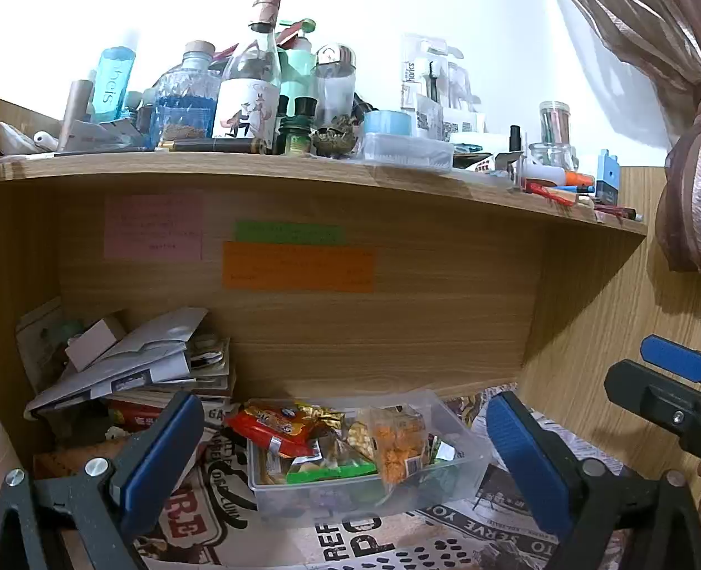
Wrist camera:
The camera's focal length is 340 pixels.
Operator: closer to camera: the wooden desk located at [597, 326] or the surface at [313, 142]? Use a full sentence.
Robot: In the comparison between the wooden desk located at [597, 326] and the surface at [313, 142], the closer to the camera is the surface at [313, 142].
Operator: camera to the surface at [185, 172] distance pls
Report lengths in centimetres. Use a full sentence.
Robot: The surface at [185, 172] appears at a camera distance of 19.9 cm.
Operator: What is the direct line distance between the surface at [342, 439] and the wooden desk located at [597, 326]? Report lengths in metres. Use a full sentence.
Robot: The wooden desk located at [597, 326] lies at a distance from the surface at [342, 439] of about 0.399 m.
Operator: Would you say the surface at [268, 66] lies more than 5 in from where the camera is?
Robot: yes
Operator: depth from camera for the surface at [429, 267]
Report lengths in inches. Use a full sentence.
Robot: The surface at [429, 267] has a depth from the camera of 19.5 in.
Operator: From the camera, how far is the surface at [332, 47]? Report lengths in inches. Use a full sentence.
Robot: The distance from the camera to the surface at [332, 47] is 11.9 in.
